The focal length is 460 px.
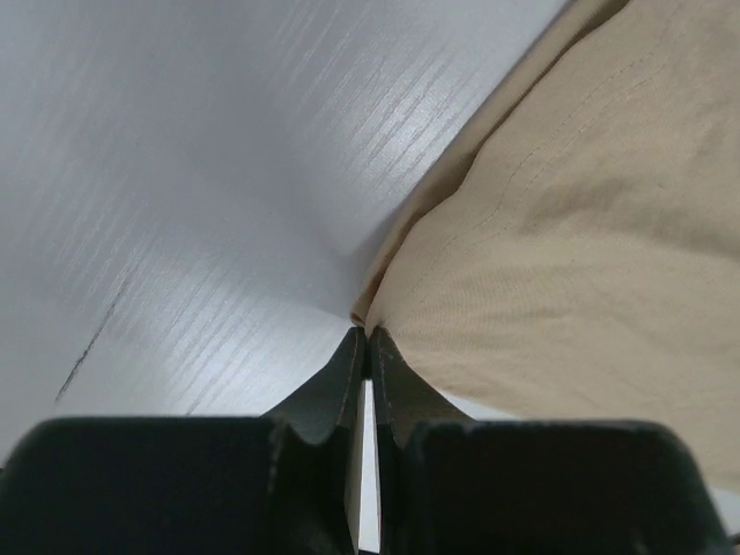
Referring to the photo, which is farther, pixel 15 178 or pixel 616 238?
pixel 616 238

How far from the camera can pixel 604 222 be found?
0.14 meters

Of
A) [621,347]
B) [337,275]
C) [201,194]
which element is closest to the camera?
[201,194]

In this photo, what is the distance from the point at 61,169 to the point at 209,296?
0.05 m

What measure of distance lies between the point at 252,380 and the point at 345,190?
0.256ft

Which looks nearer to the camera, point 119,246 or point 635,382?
point 119,246

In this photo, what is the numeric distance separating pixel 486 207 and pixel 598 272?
5.1 centimetres

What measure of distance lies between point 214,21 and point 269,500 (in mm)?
103

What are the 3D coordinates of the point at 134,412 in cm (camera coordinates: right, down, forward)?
(-8.5, 4.5, 16.0)

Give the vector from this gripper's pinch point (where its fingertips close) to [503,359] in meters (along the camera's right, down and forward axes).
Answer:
(0.051, 0.011, 0.021)

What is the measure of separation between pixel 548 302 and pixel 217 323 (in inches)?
4.40

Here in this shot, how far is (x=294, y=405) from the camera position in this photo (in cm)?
8.4

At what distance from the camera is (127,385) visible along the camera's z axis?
15.3cm

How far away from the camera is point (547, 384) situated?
18.4 cm

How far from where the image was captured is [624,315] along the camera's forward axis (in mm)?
168

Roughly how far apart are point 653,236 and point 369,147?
0.326ft

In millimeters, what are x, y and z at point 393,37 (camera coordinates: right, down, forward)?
(5, -59, 107)

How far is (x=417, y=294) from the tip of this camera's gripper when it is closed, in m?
0.02

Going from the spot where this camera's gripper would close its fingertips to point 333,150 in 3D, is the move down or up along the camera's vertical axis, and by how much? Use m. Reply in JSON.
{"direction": "up", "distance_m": 0.052}

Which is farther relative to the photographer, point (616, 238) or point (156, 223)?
point (616, 238)

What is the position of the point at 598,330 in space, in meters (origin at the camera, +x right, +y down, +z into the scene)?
(0.085, 0.017, 0.170)

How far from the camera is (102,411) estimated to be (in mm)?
157

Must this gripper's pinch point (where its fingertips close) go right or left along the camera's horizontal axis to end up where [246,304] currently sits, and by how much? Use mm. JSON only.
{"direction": "left", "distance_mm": 38}

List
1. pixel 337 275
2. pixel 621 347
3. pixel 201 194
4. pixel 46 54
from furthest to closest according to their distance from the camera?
pixel 621 347, pixel 337 275, pixel 201 194, pixel 46 54

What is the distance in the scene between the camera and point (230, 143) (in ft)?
0.38

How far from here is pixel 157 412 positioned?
162 millimetres

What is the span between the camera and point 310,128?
4.56 inches
